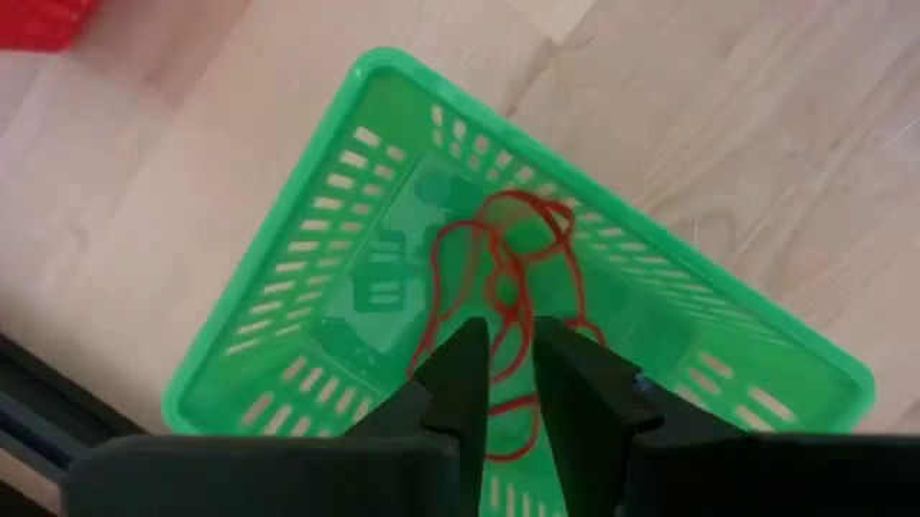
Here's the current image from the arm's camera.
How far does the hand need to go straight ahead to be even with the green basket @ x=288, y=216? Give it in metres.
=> 0.011
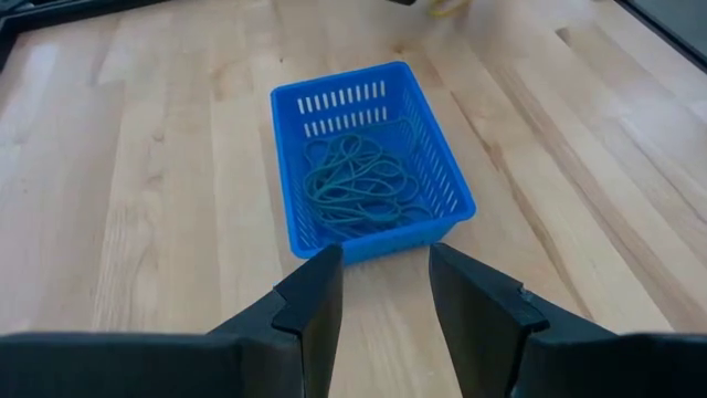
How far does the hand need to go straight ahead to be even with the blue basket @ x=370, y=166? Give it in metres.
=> 0.188
